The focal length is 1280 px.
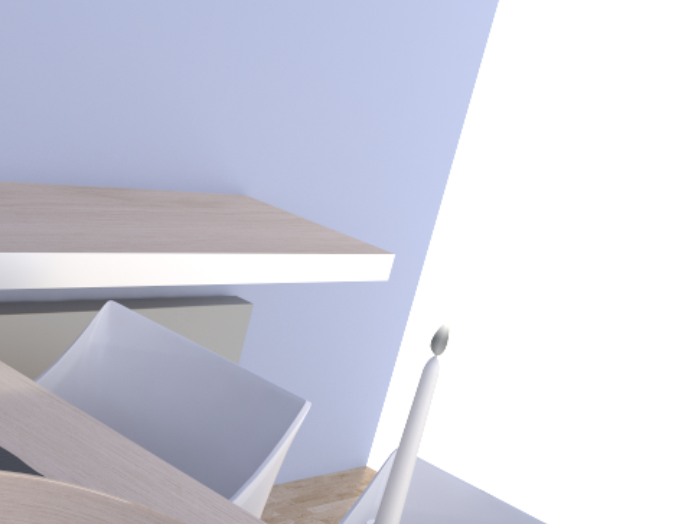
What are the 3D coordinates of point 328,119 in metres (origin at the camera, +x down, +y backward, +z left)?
(-0.36, -3.27, 0.05)

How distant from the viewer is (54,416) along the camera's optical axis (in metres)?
1.69

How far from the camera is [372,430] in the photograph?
395cm

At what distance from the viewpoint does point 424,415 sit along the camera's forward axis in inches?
50.4

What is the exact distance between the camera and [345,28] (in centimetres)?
321

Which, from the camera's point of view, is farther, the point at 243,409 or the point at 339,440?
the point at 339,440

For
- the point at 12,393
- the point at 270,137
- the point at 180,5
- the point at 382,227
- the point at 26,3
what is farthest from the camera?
the point at 382,227

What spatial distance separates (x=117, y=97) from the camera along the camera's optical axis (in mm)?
2681

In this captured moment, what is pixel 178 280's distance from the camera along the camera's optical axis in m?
2.32

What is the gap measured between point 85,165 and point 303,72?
0.69 m

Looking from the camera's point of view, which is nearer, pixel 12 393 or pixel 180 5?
pixel 12 393

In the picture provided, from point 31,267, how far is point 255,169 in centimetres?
115

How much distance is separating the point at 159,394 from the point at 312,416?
1666mm

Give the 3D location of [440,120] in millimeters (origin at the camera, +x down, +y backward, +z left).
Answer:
(-401, -3680, -257)

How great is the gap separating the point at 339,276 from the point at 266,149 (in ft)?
1.76

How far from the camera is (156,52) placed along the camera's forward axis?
2.73m

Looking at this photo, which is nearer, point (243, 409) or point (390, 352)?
point (243, 409)

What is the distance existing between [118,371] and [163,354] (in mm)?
82

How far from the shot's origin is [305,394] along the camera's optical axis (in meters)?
3.60

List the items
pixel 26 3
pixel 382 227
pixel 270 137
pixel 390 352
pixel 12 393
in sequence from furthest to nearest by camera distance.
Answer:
pixel 390 352
pixel 382 227
pixel 270 137
pixel 26 3
pixel 12 393

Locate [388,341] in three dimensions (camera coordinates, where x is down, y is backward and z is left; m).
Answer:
(0.24, -3.85, -0.12)

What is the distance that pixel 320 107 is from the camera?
3234 millimetres

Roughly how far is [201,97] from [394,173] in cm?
85
